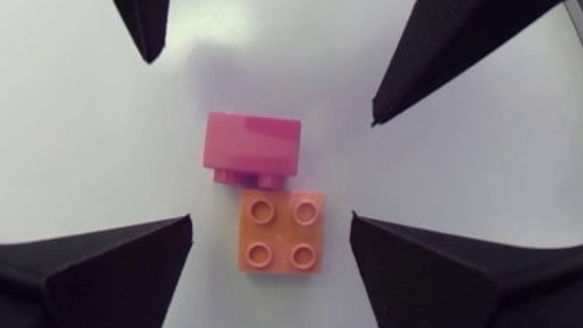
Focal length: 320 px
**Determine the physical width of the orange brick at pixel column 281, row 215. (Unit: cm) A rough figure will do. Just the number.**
3

